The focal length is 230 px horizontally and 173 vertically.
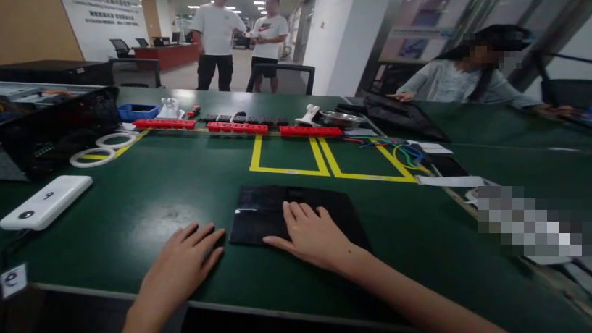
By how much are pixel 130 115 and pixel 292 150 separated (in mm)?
604

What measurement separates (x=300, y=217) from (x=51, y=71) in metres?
1.358

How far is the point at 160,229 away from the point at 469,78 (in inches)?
71.35

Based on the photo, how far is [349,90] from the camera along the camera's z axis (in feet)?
9.174

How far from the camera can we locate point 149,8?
5.646m

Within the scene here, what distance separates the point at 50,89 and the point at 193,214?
71.8 centimetres

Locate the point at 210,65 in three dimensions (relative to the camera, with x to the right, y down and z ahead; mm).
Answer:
(-1082, -1743, 2652)

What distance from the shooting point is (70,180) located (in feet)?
1.312

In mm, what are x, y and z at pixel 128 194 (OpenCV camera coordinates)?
(-337, 80, 431)

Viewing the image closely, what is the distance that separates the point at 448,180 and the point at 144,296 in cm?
64.6

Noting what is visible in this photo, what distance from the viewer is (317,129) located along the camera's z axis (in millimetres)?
762

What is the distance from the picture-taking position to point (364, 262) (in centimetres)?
34.3

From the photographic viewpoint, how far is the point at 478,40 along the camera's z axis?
3.580 ft

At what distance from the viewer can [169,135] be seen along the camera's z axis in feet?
2.179

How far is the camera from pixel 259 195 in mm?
472

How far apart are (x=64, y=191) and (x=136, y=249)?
214 mm

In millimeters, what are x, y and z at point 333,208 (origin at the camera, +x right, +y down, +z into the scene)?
(65, 99, 476)

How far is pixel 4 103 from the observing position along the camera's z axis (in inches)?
18.10
